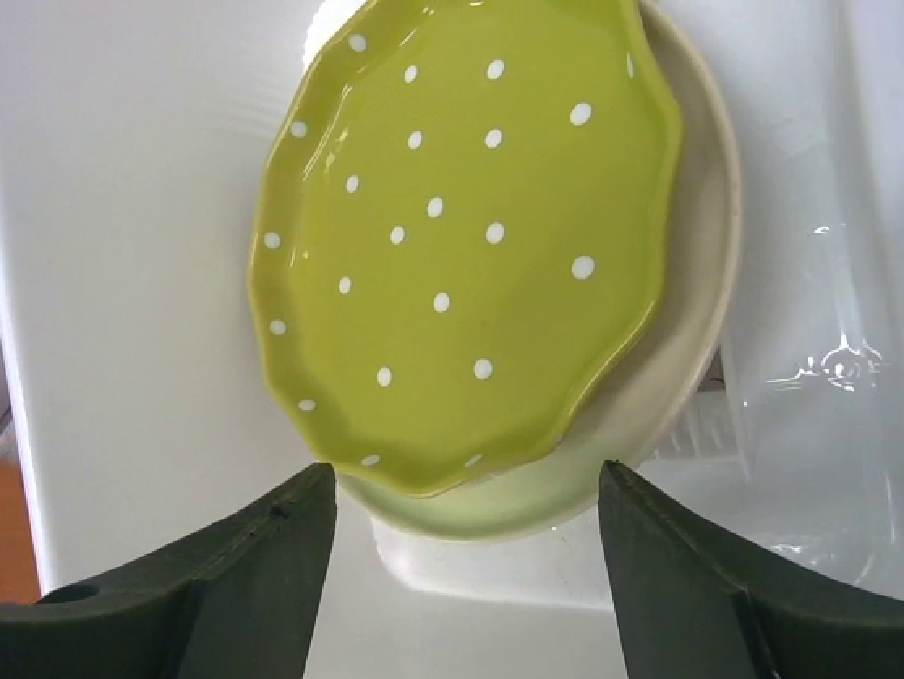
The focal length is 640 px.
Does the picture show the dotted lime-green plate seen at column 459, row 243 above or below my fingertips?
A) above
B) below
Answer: A
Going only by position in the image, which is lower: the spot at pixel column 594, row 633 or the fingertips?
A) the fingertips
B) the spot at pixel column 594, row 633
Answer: B
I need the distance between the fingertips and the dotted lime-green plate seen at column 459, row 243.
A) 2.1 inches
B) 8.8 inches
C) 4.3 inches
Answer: C
